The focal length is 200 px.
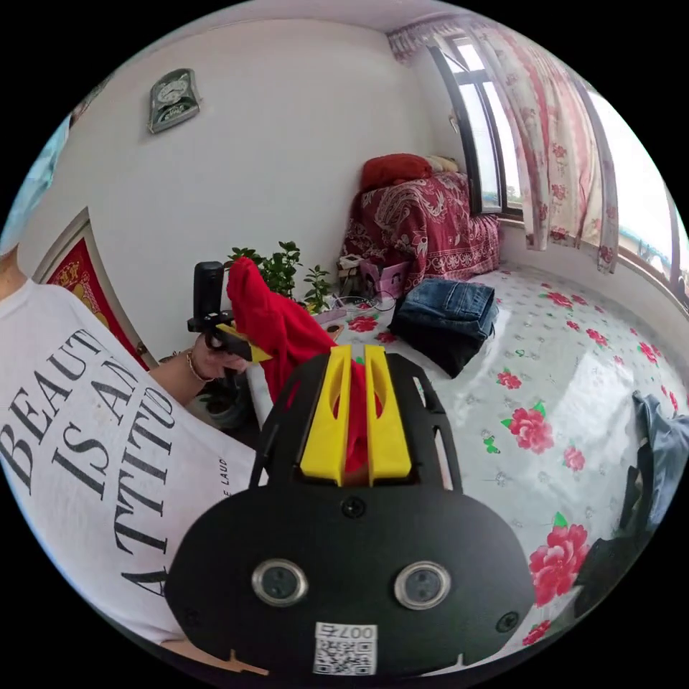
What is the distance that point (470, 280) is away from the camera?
1.189 metres

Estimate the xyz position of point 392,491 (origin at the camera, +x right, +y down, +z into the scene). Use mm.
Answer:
(14, 39, 47)

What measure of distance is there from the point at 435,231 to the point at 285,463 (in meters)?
1.242

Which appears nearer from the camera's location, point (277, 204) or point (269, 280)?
point (269, 280)

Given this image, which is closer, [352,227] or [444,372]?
[444,372]

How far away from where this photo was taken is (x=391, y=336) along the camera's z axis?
2.797 ft

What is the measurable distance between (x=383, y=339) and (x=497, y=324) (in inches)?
22.02

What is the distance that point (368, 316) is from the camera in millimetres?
1028

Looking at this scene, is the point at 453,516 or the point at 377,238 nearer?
the point at 453,516

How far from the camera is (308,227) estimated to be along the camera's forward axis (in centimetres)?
116.1

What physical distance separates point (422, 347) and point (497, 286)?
2.931 ft

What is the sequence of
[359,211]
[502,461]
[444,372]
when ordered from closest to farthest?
1. [502,461]
2. [444,372]
3. [359,211]

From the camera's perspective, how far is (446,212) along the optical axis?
3.100 feet

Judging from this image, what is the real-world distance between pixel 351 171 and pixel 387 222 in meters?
0.535

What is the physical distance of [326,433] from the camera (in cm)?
7.0

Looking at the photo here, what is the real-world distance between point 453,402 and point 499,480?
259mm

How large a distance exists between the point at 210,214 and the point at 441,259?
1.349m

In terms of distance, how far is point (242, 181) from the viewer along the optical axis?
823mm

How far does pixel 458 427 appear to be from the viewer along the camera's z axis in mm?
469

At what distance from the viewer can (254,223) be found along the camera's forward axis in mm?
988

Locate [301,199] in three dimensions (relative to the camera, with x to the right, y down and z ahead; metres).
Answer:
(-0.253, -0.943, 1.048)

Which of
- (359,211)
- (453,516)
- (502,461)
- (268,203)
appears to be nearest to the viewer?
(453,516)

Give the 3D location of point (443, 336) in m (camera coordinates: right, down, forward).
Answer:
(0.358, -0.047, 0.657)
